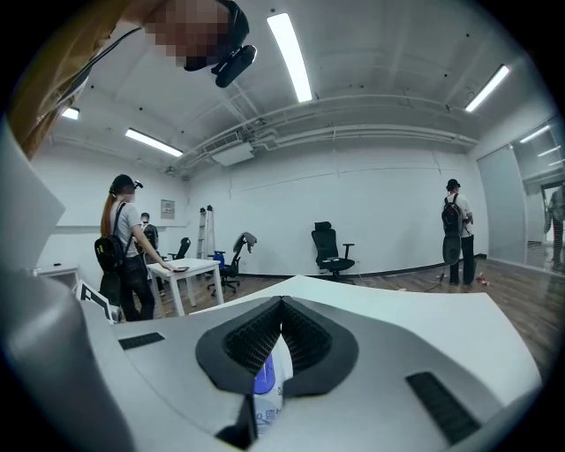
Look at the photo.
The range from the camera to the surface at (225, 184) is 315 cm.
The surface at (171, 165) sits 264 cm from the camera.
Out of the surface at (180, 218) and the surface at (312, 273), the one further from the camera is the surface at (180, 218).
